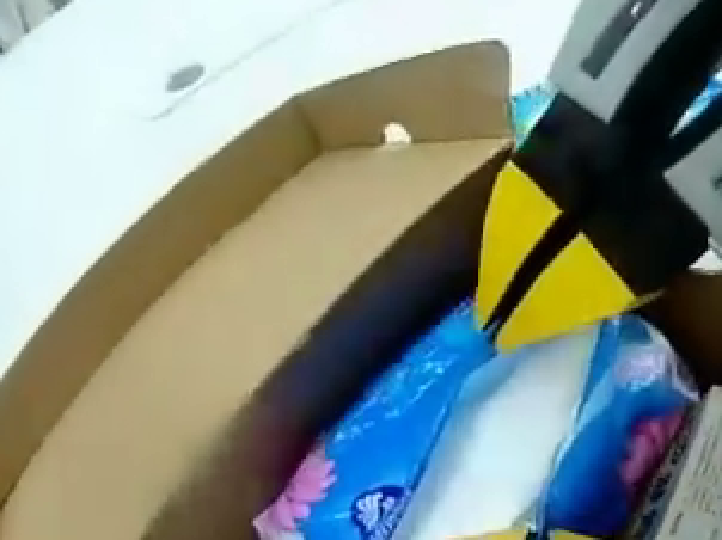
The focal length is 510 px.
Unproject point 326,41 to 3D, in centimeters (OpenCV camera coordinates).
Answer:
(-4.1, -19.0, 40.1)

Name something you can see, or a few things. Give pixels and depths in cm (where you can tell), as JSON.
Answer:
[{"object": "open cardboard shoe box", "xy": [135, 302], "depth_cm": 25.2}, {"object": "printed white leaflet", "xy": [720, 488], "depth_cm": 11.3}, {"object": "white table", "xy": [111, 58]}, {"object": "soft blue tissue pack", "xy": [378, 483], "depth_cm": 12.9}]

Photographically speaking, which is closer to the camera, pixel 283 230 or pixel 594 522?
pixel 594 522

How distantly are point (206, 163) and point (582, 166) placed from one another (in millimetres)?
213

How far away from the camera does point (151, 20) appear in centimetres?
51.8

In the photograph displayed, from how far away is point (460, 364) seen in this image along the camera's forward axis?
0.139 metres

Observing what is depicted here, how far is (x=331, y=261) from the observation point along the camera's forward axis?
168 mm

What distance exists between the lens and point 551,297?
11.5 centimetres

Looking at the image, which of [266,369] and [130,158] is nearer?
[266,369]

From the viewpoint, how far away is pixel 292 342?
0.142m

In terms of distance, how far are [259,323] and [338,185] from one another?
3.50 inches

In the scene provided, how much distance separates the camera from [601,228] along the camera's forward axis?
0.333ft

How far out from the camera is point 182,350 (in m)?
0.189

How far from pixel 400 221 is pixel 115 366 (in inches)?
6.43

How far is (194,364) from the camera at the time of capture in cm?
17.3

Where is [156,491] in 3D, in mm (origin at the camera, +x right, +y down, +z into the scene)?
(-64, 60, 129)

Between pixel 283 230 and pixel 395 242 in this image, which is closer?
pixel 395 242

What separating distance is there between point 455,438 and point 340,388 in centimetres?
4.2
